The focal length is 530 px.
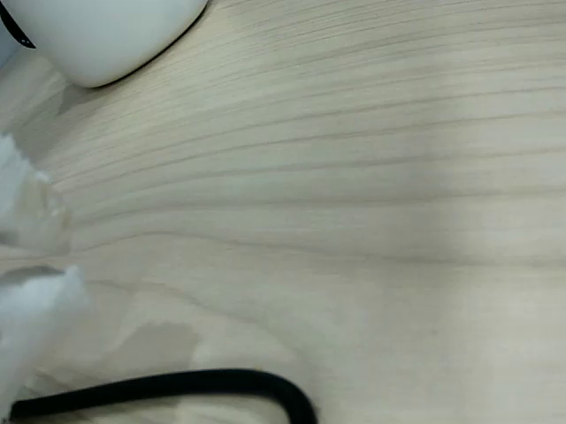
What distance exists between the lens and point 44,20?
0.141 metres

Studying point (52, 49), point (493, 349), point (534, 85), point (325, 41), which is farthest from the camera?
point (52, 49)

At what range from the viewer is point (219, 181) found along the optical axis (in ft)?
0.370

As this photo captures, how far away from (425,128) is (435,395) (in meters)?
0.051

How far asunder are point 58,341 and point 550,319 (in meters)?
0.101

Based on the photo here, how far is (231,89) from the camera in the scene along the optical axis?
13.6 cm

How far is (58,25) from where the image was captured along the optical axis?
144 mm

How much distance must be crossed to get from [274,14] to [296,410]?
126 millimetres

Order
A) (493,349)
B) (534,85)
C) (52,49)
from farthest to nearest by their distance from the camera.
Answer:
(52,49)
(534,85)
(493,349)

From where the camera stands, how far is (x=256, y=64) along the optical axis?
0.453ft

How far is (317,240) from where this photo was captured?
0.296 ft

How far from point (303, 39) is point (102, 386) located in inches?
4.00

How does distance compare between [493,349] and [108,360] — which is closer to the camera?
[493,349]

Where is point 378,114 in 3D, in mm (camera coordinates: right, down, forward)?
(14, -22, 103)

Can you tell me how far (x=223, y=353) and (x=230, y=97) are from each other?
0.241 feet

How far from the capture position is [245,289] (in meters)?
0.091

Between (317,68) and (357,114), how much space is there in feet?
0.080

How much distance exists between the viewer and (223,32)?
16.4 cm

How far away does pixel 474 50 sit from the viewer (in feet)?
0.335

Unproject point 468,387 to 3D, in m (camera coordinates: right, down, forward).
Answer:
(0.021, 0.021, 0.063)

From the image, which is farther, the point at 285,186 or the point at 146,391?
the point at 285,186

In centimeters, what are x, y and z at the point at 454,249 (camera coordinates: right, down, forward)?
(2.2, 0.4, 7.7)
